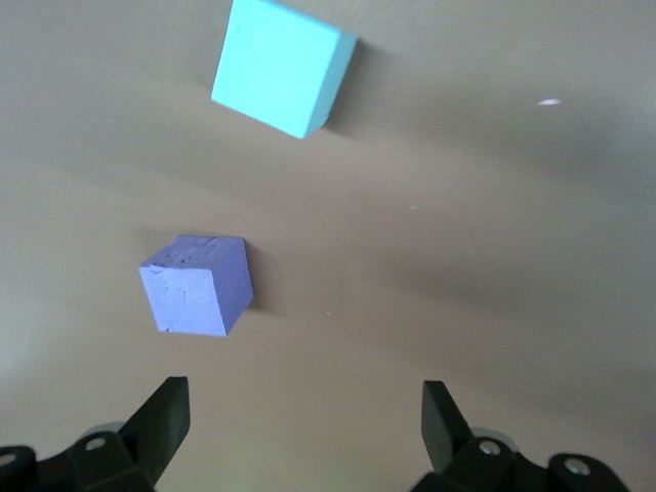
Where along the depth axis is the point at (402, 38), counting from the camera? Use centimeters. 24.9
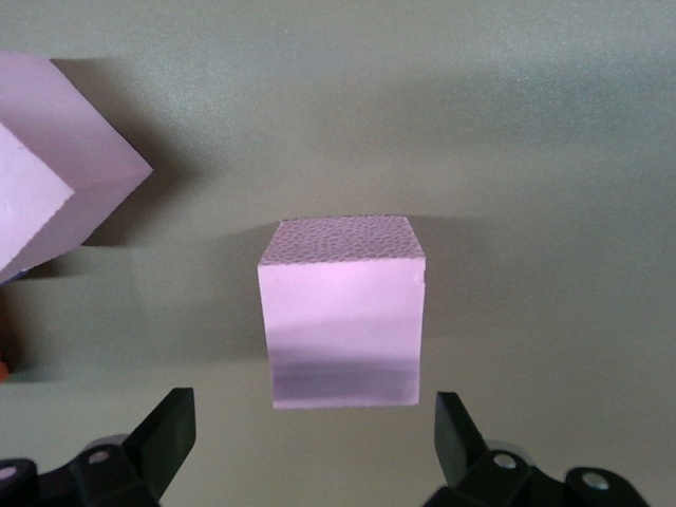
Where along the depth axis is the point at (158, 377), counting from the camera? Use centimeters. 23.4
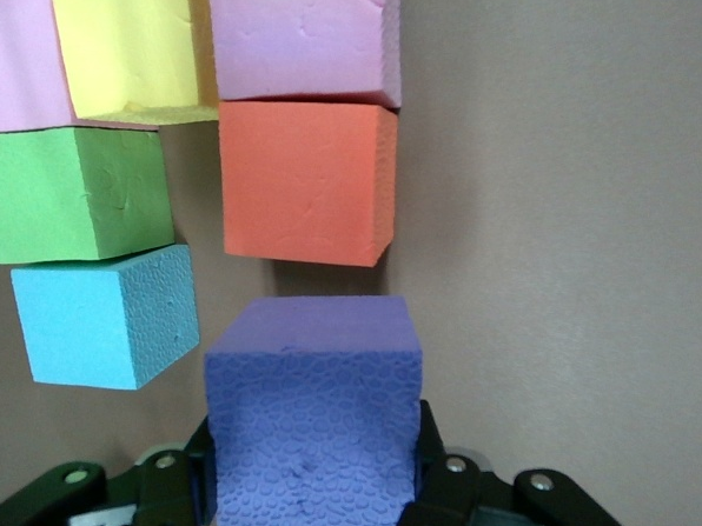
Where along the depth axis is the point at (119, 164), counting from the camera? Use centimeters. 21.3
